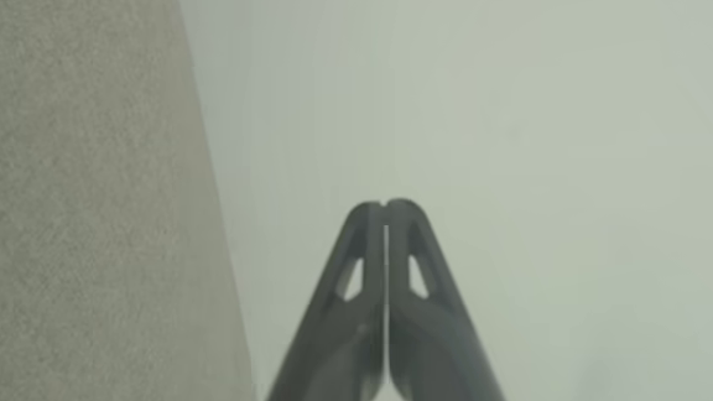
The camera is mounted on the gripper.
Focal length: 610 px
What distance separates point x=471, y=139 from the camera in centimeters? Answer in JSON. -> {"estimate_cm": 67.3}
Depth of point x=652, y=172 from the viewer in centimeters? Answer in JSON. -> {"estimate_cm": 67.6}
Looking at this photo, what's the depth of point x=186, y=160 in centimeters? Answer in JSON. -> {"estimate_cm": 37.7}
Can you tell how far point x=219, y=129 is from the camera in centimeters? Answer in JSON. -> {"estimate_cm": 68.6}
What is the true 3D distance from point x=471, y=139 to point x=547, y=193 in centimeters? Answer in JSON. -> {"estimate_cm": 12.2}
Is point x=547, y=193 farther from the camera than point x=152, y=218, or is it the other way around? Answer in JSON. -> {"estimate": "point x=547, y=193"}
depth from camera for point x=676, y=302
Give it in centimeters. Answer in JSON. -> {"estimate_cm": 78.8}
